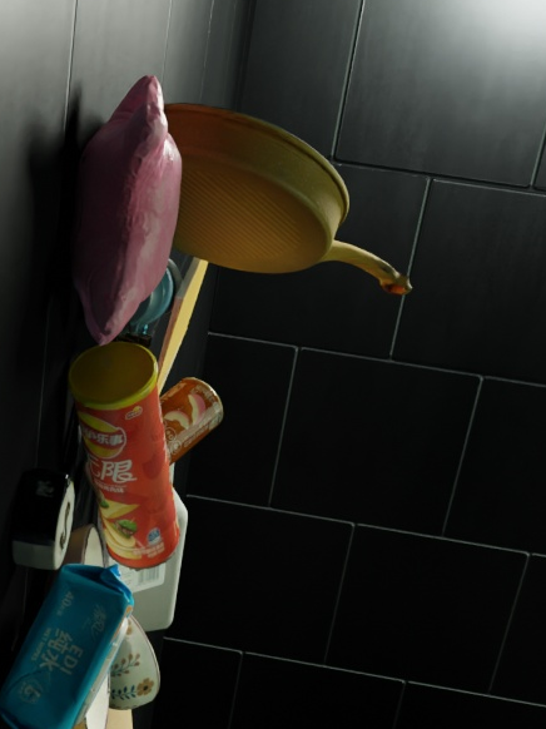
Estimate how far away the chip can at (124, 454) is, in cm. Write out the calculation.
Edge pixels: (108, 343), (146, 568)
Physical span across the view ≈ 19.2 cm
Apparent span = sqrt((146 - 108)^2 + (568 - 343)^2) = 228 px
Focal length ≈ 1150 px
Distance from the camera = focal length * physical span / apparent span = 1150 * 19.2 / 228 = 96.8 cm
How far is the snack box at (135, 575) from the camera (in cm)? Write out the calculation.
Edge pixels: (83, 550), (181, 550)
Physical span across the view ≈ 10.7 cm
Apparent span = 181 - 83 = 98 px
Distance from the camera = focal length * physical span / apparent span = 1150 * 10.7 / 98 = 125.6 cm
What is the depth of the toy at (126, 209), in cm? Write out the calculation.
Edge pixels: (138, 79), (114, 340)
Physical span across the view ≈ 18.5 cm
Apparent span = sqrt((138 - 114)^2 + (340 - 79)^2) = 262 px
Distance from the camera = focal length * physical span / apparent span = 1150 * 18.5 / 262 = 81.2 cm
